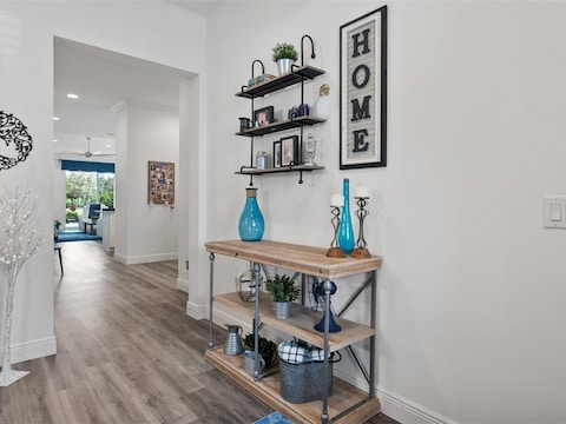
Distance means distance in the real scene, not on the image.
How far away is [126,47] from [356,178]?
222 centimetres

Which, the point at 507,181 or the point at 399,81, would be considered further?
the point at 399,81

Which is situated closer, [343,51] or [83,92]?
[343,51]

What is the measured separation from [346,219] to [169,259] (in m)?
5.23

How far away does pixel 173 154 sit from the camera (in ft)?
21.5

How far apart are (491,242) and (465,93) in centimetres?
66

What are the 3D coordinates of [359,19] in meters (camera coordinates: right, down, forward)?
(0.43, -1.08, 1.99)

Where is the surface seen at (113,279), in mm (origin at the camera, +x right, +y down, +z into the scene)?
(-2294, 921, 4928)

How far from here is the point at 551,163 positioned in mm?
1305

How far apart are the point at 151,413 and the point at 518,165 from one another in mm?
2097

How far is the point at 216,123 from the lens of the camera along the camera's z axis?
10.5 feet

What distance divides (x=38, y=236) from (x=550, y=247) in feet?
9.74

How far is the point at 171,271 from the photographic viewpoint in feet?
18.0

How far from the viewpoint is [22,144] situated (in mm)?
2469

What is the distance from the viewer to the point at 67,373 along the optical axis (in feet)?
7.58

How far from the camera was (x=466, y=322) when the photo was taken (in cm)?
156

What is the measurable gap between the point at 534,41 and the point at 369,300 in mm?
1389

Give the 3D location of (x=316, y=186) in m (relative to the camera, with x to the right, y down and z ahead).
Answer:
(0.22, -0.16, 2.27)

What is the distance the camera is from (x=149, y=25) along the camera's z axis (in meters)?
3.04

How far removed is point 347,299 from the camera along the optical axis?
2.07 metres

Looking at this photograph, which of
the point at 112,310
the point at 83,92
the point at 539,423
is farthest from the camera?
the point at 83,92

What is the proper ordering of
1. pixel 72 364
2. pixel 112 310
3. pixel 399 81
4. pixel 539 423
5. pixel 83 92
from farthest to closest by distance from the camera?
pixel 83 92
pixel 112 310
pixel 72 364
pixel 399 81
pixel 539 423

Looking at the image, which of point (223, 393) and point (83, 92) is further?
point (83, 92)
